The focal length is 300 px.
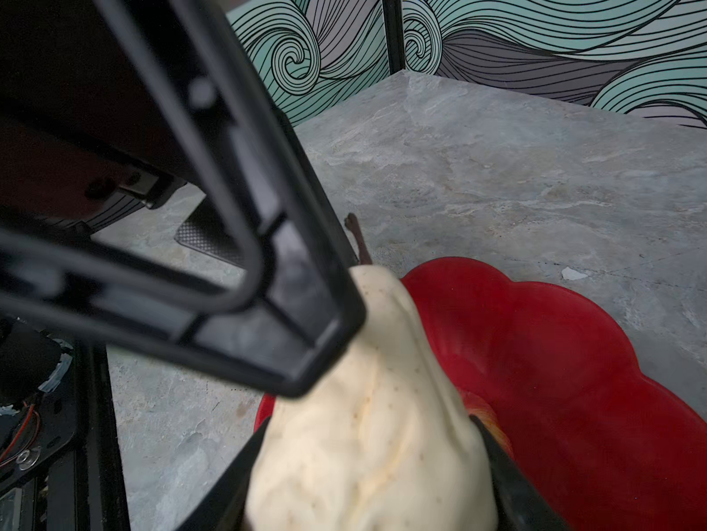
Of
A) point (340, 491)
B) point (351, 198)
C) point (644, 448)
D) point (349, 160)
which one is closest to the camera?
point (340, 491)

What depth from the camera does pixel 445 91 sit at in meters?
0.584

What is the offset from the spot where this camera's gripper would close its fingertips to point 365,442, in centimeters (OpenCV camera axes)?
(-0.2, -1.8, -3.8)

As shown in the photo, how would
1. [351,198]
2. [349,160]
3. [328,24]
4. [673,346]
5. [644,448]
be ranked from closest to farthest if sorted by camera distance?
[644,448] < [673,346] < [351,198] < [349,160] < [328,24]

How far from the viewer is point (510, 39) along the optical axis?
0.515m

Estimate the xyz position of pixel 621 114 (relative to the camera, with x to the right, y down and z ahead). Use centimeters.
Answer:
(39.4, -20.8, 41.3)

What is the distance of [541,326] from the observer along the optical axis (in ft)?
0.704

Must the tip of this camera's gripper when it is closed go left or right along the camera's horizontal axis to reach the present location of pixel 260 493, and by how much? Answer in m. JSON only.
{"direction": "left", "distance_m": 0.023}

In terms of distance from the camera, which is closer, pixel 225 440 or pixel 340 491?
pixel 340 491

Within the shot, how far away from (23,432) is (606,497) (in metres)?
0.449

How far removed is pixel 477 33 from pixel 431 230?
45.7 cm

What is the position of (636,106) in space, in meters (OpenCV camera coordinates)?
(0.425, -0.224, 0.419)

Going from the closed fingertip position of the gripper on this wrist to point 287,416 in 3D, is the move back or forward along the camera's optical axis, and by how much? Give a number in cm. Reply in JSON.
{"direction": "back", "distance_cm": 3.1}

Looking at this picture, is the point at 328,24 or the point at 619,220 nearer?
the point at 619,220

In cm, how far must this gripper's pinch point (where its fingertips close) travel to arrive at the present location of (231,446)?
20.2

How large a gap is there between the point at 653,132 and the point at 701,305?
0.272 m

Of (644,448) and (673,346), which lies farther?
(673,346)

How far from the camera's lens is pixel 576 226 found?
0.306 meters

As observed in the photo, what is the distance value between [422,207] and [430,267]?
0.486 ft

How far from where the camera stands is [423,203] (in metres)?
0.383

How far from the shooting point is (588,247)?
287 millimetres

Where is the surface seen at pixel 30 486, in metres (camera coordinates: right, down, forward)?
(-0.263, 0.168, 0.261)

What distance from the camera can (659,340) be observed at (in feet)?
0.723

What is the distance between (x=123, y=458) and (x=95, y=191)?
26.8 cm

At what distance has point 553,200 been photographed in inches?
13.31

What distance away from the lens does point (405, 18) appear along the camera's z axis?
2.185 ft

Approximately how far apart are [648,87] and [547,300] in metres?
0.427
